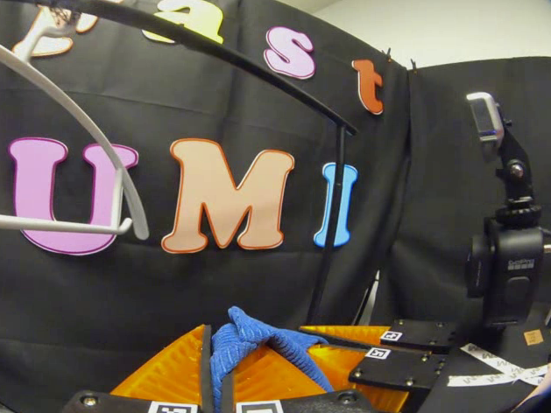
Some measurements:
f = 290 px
[request] Please tell me the depth of the surface at column 139, row 193 as seen from the camera.
[reply] 21.4 in.
[request] is the surface at column 285, row 150 nearer to camera compared to the surface at column 150, row 247
(yes/no)
[reply] No.
[request] Tell me the distance from the viewpoint to the surface at column 205, row 182.
[reply] 24.1 in.
